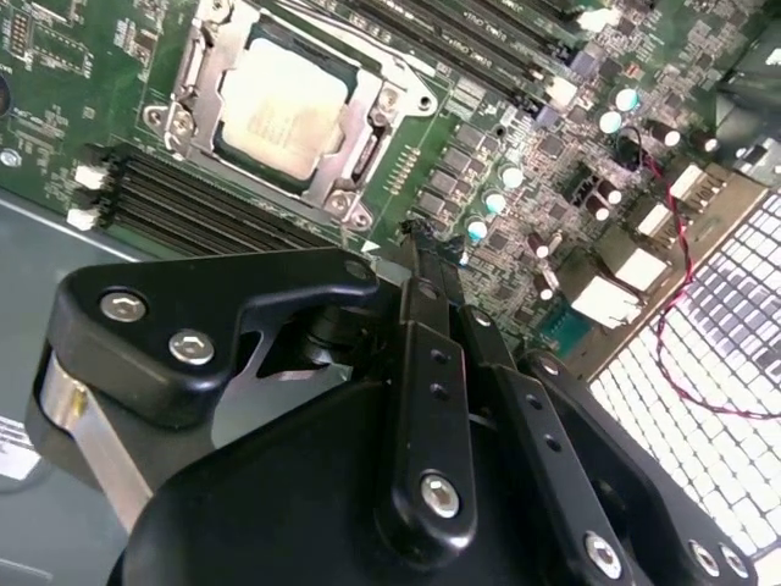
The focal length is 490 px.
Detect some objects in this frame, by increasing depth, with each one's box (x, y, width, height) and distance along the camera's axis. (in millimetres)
metal mesh panel: [592, 194, 189, 363], 157 mm
black memory slot: [410, 0, 131, 82], 174 mm
black memory slot: [343, 0, 183, 104], 174 mm
cylindrical capacitor: [646, 120, 35, 28], 180 mm
cylindrical capacitor: [688, 129, 32, 25], 182 mm
green circuit board: [0, 0, 763, 354], 189 mm
cylindrical capacitor: [499, 164, 26, 25], 194 mm
cylindrical capacitor: [598, 179, 26, 27], 195 mm
cylindrical capacitor: [585, 193, 25, 29], 197 mm
cylindrical capacitor: [483, 190, 23, 25], 199 mm
cylindrical capacitor: [466, 216, 22, 26], 205 mm
cylindrical capacitor: [527, 232, 23, 27], 207 mm
cylindrical capacitor: [533, 275, 22, 27], 219 mm

